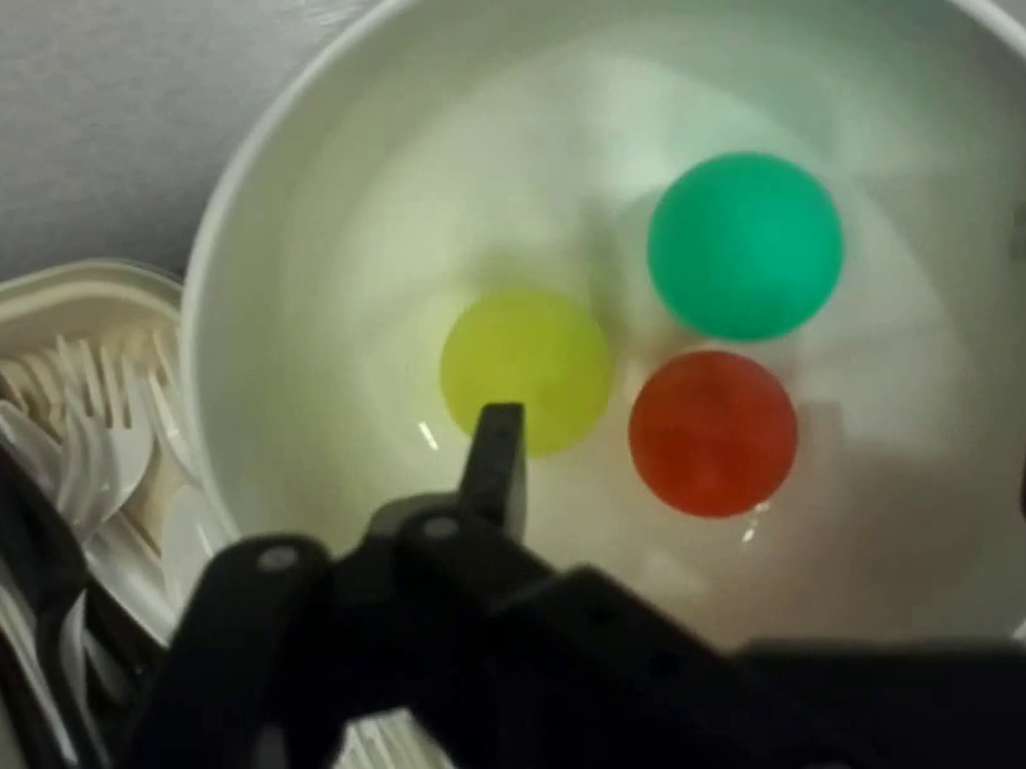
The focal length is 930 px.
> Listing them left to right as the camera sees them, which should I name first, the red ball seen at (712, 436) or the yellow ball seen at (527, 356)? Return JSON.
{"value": "the yellow ball"}
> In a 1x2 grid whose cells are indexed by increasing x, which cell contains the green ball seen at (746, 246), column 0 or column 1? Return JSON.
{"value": "column 1"}
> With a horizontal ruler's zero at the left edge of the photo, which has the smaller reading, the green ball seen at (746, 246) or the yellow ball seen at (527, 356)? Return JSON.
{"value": "the yellow ball"}
